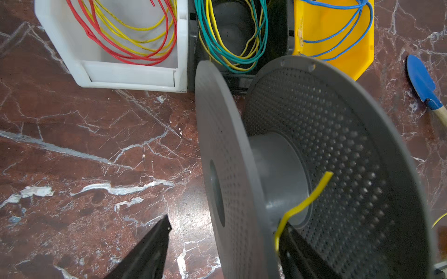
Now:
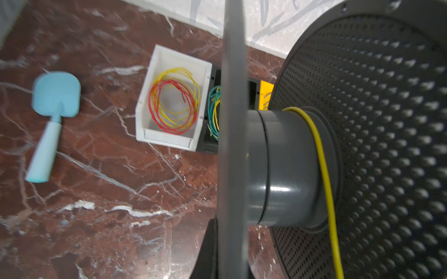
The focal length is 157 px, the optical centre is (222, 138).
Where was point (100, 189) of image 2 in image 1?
[53, 166]
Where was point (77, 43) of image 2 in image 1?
out of view
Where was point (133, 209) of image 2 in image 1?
[113, 186]
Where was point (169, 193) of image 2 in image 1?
[162, 156]
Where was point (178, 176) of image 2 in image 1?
[169, 129]
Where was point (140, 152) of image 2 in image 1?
[98, 100]
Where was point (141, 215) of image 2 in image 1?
[127, 192]
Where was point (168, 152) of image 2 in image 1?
[145, 94]
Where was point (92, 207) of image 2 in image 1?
[49, 193]
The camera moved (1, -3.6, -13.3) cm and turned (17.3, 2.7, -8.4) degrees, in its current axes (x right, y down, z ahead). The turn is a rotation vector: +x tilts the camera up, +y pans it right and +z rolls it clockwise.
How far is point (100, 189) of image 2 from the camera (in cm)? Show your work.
Match in image 1: (53, 166)
Lens distortion: small
Corrected for the turn = (53, 166) rotated by (-17.3, -2.7, 8.4) degrees = (14, 192)
Shift in x = 14 - 100 = -86 px
Pixels from centre = 14 - 222 = -208 px
Depth = (focal length * move right - pixels from centre * move ahead) / shift = (157 * 1 - (-208) * (-13.3)) / (-86) = (157 - 2766.4) / (-86) = -2609.4 / (-86) = 30.3 cm
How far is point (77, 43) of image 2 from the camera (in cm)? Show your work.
Match in image 1: out of view, so can't triangulate
Estimated depth ~ 35.5 cm
